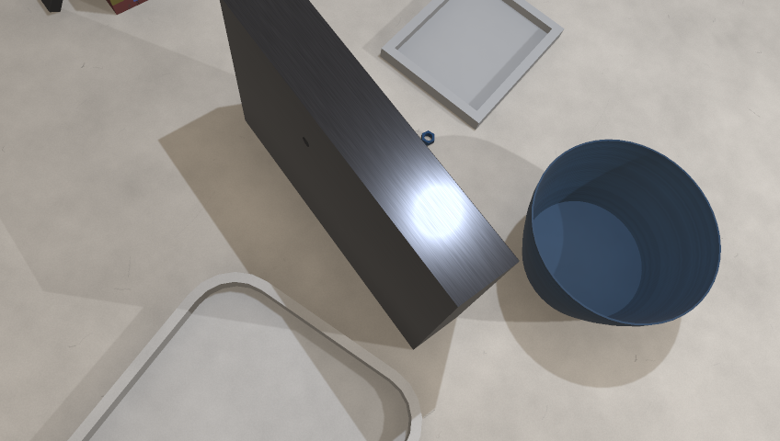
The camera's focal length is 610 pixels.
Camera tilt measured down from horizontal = 69 degrees
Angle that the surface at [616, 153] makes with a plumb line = 10 degrees
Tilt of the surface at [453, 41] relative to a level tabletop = 0 degrees
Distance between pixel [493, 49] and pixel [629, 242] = 19.1 cm
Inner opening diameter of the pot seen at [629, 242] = 12.3 cm
